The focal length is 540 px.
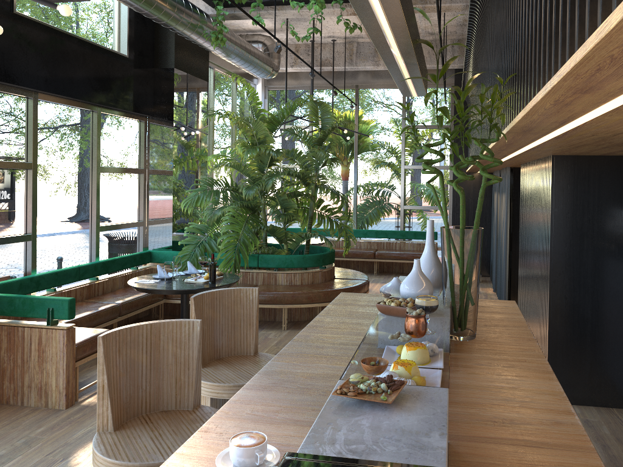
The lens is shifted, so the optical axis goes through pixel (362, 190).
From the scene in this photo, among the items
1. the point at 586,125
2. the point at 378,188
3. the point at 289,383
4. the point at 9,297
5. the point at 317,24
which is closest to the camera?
the point at 289,383

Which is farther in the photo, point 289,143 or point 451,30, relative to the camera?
point 289,143

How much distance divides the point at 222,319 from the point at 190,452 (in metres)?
1.86

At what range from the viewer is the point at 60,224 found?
576cm

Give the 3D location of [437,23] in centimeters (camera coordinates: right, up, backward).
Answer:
(122, 276, -894)

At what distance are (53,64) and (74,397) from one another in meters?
3.24

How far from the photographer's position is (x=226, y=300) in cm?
327

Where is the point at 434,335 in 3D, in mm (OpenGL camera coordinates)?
(269, -548, -2040)

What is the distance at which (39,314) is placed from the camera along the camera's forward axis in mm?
4204

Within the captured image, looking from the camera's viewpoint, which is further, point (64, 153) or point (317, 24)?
point (317, 24)

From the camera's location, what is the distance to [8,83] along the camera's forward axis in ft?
16.0

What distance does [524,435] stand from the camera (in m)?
1.56

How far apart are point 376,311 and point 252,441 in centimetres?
173

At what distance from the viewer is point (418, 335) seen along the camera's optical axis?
77.7 inches

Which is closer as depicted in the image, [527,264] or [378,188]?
[527,264]

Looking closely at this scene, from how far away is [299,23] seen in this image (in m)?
9.06

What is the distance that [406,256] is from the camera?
1028 centimetres

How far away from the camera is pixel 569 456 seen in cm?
144

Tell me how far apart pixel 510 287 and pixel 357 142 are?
4759mm

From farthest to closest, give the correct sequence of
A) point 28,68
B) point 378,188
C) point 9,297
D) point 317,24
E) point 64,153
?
point 378,188
point 317,24
point 64,153
point 28,68
point 9,297

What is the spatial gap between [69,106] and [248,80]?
5116 millimetres

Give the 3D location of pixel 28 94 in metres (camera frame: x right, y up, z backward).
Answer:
(-3.23, 0.93, -5.23)

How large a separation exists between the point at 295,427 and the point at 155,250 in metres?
6.23
